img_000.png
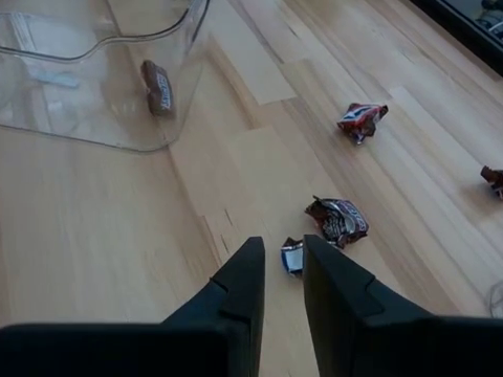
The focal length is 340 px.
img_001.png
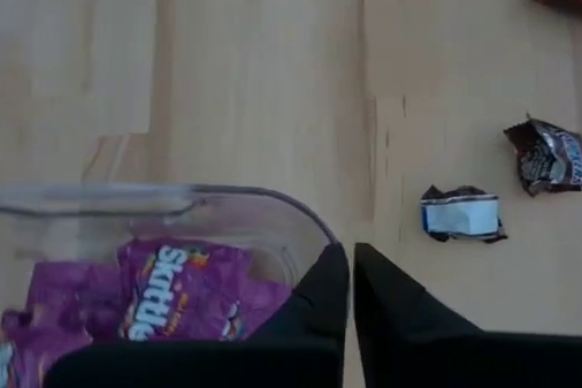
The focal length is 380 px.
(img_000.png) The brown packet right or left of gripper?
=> right
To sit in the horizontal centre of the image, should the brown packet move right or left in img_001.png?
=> left
